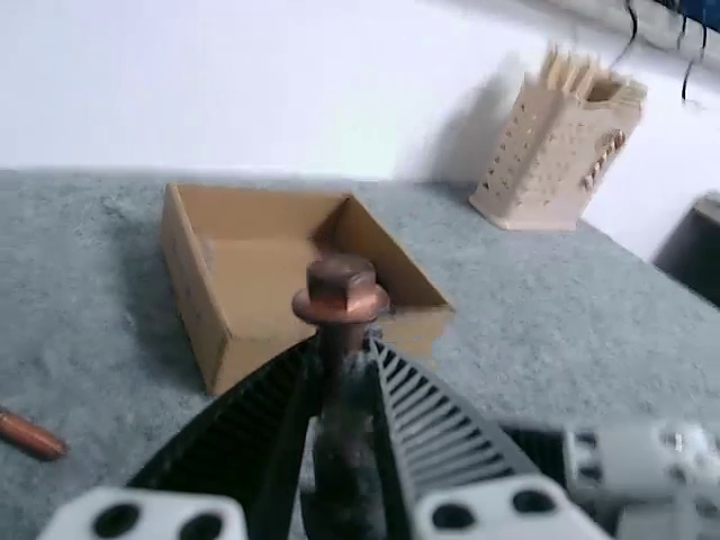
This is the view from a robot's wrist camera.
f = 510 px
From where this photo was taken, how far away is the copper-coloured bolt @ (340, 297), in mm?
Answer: About 107 mm from the camera.
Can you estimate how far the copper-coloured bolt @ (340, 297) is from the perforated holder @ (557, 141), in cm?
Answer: Roughly 49.0 cm.
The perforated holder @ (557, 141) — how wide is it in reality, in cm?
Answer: Around 12.7 cm across.
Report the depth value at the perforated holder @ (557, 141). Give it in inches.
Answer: 20.8 in or so.
